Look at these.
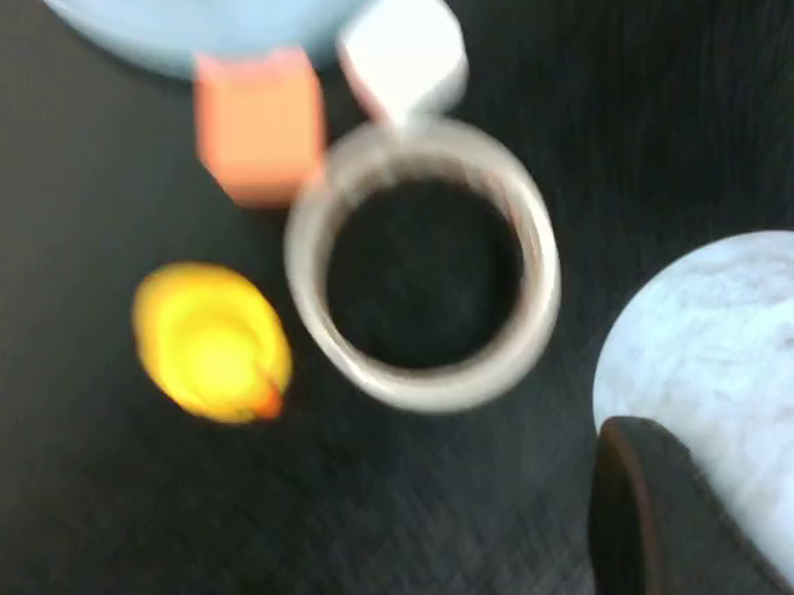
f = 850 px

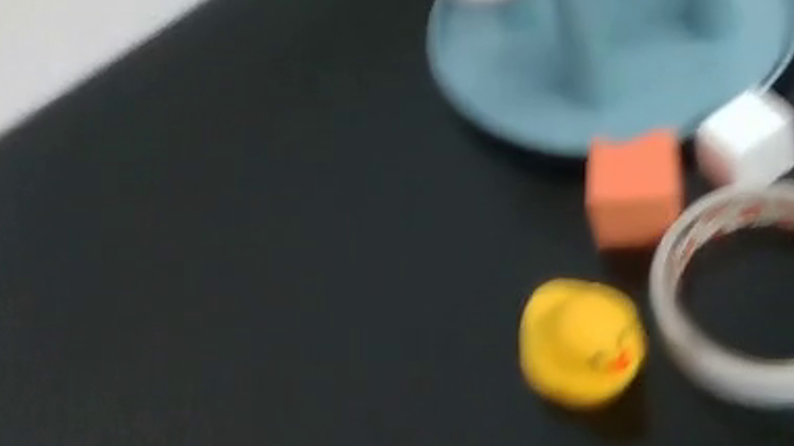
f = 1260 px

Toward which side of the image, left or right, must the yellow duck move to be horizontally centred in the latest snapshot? left
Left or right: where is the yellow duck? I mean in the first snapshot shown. left
